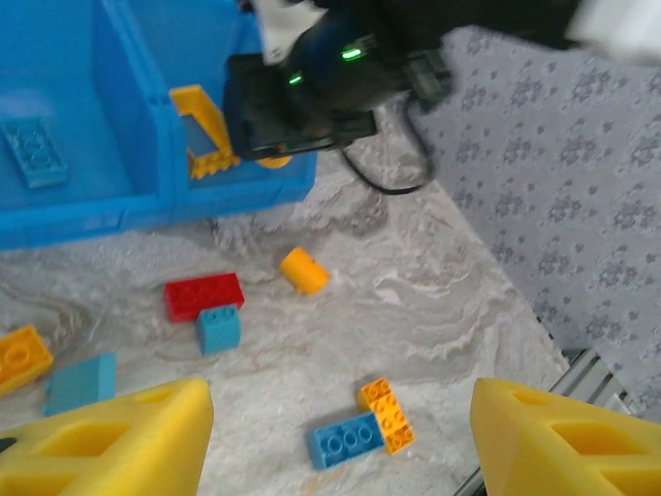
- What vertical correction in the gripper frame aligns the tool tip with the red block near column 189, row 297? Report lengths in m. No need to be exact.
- down by 0.12 metres
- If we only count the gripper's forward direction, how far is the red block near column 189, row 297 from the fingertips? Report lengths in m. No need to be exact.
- 0.23 metres
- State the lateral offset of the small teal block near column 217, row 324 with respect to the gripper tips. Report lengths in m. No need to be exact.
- left by 0.10 metres
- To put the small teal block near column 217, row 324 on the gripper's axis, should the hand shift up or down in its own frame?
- down
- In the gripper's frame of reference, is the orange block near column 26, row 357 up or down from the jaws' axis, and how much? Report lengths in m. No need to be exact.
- down by 0.12 metres
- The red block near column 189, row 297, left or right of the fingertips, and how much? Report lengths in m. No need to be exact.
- left by 0.13 metres
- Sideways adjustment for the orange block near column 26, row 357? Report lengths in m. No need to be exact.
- left by 0.22 metres
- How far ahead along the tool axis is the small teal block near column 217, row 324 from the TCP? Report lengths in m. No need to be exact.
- 0.21 metres
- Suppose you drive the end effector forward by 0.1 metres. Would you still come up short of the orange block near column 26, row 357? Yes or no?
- yes
